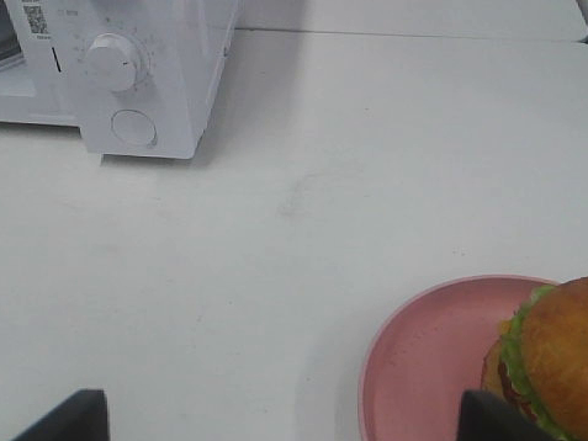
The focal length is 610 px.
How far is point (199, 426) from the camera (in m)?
0.37
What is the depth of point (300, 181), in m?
0.52
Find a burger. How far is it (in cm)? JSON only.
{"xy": [584, 357], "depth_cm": 34.1}
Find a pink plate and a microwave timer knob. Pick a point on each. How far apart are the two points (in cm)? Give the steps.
Pink plate: pixel (428, 350), depth: about 40.4 cm
Microwave timer knob: pixel (114, 60), depth: about 42.9 cm
Difference across the image: about 29.0 cm
Depth difference = 42.9 - 40.4 = 2.5 cm
Straight-line distance = sqrt(difference across the image^2 + depth difference^2) = sqrt(29.0^2 + 2.5^2) = 29.1 cm
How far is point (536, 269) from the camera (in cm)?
45.6
